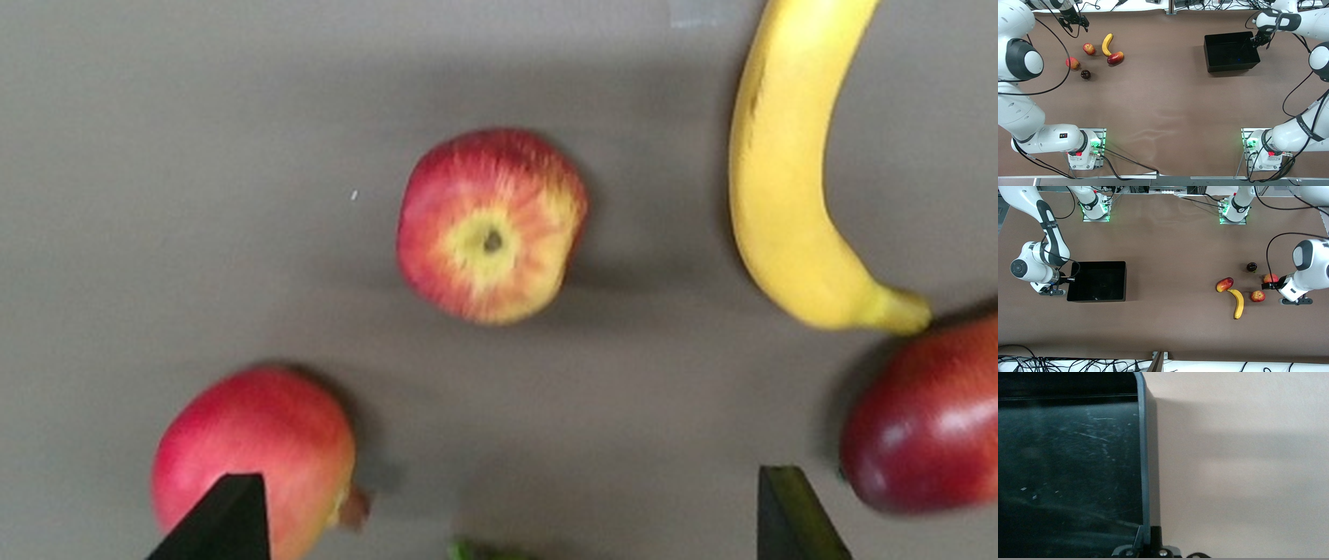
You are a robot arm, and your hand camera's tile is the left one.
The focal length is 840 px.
the 3d offset from hand to the banana @ 813,111 in hand frame Right by 9.9 cm; up by 7.2 cm; forward by 14.6 cm.
Within 1.5 cm, is the end effector aimed at the apple @ 492,226? No.
The mango-like fruit @ 983,397, left of the hand or right of it? Right.
